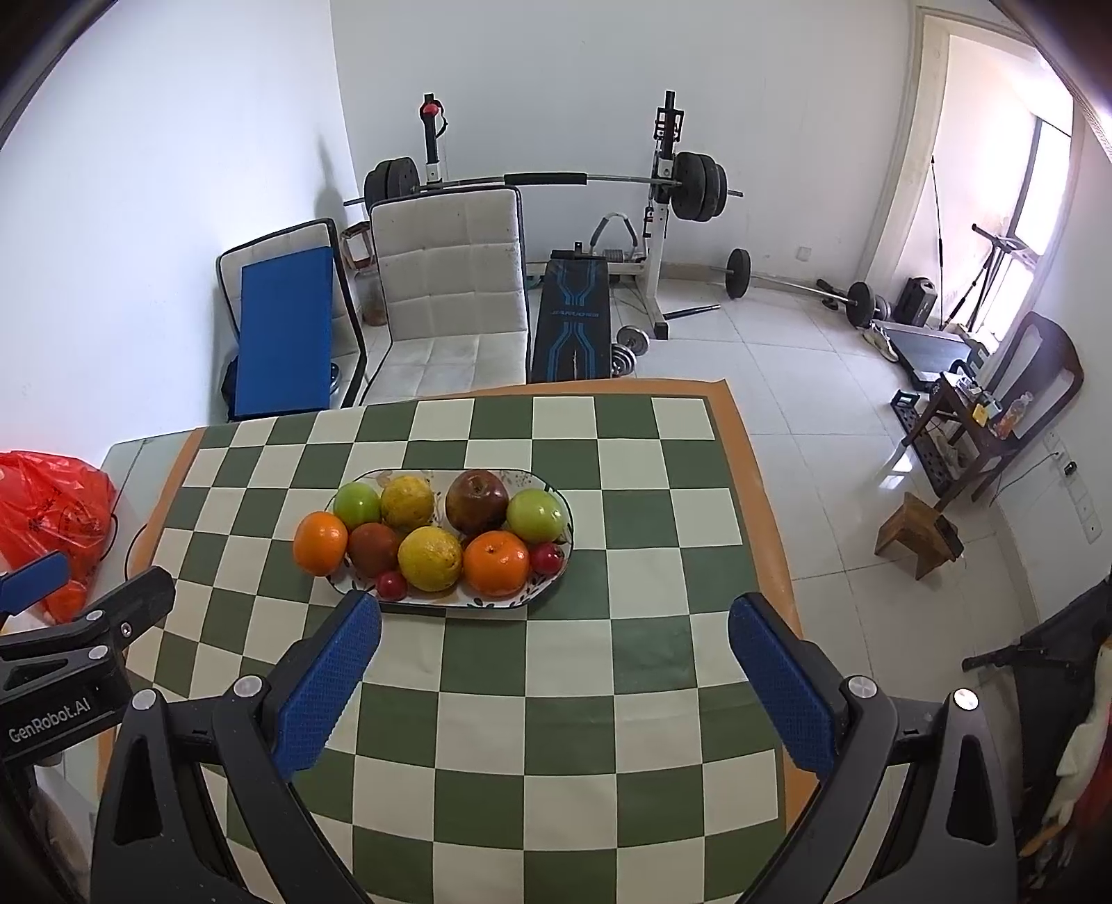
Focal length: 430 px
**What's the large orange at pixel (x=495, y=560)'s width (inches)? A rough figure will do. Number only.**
2

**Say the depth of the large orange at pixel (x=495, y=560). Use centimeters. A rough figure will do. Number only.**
37

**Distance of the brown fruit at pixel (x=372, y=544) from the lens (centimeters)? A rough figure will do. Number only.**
37

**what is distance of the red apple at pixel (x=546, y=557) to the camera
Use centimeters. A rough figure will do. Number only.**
38

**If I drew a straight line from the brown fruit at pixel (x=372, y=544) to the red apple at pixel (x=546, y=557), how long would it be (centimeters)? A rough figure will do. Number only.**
16

